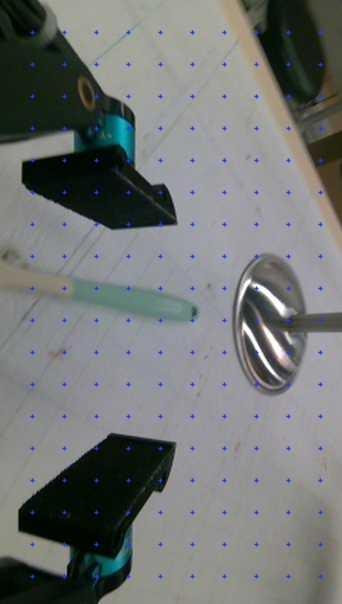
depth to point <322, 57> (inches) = 41
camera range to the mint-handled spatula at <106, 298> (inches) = 8
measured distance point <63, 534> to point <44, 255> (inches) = 5
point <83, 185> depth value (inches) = 3
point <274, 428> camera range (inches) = 13
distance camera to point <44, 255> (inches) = 7
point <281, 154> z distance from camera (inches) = 15
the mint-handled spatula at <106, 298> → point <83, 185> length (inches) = 5
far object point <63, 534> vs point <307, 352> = point <307, 352>
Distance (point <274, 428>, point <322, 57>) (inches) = 50
